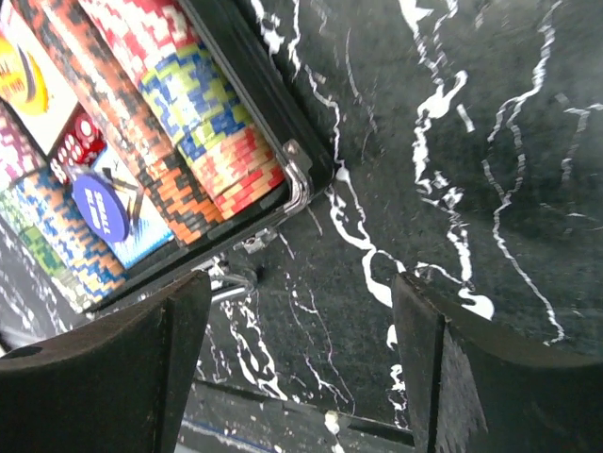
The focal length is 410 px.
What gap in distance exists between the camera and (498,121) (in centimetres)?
15.1

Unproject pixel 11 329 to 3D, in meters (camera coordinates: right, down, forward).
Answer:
(-0.470, 0.168, 0.678)

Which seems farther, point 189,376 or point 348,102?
point 348,102

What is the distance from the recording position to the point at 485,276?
0.598 feet

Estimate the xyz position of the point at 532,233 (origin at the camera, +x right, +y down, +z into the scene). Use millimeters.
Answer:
(95, 3, 162)

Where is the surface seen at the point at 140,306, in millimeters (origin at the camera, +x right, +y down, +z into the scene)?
(-42, 21, 107)

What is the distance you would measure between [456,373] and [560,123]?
108 mm

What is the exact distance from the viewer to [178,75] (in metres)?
0.17

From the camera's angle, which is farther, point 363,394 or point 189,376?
point 363,394

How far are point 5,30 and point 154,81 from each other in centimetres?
14.8

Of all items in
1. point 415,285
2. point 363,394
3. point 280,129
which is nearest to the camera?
point 415,285

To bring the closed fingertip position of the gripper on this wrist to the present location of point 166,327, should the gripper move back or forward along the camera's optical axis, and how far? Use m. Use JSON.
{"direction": "back", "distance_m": 0.043}

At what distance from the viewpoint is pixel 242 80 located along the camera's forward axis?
166 mm

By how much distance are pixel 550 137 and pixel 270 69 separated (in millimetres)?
116

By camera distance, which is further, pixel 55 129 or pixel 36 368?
pixel 55 129

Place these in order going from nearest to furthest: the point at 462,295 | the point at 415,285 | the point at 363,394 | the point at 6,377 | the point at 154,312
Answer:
the point at 6,377 → the point at 154,312 → the point at 415,285 → the point at 462,295 → the point at 363,394

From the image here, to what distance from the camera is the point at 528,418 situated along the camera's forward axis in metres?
0.06

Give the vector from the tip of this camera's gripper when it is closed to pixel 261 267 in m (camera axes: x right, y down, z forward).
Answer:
(-0.025, 0.007, 0.115)

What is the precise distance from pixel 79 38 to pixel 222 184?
0.326 ft

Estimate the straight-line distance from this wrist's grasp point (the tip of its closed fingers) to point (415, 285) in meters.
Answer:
0.04

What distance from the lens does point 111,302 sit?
318 millimetres

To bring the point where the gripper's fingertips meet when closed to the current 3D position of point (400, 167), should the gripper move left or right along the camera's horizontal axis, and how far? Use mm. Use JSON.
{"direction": "right", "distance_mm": 46}

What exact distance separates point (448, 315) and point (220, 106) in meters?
0.13

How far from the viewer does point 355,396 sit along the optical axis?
10.81 inches

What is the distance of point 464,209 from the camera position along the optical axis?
0.569 ft

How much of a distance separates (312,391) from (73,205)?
0.22 metres

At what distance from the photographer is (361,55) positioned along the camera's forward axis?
0.17 meters
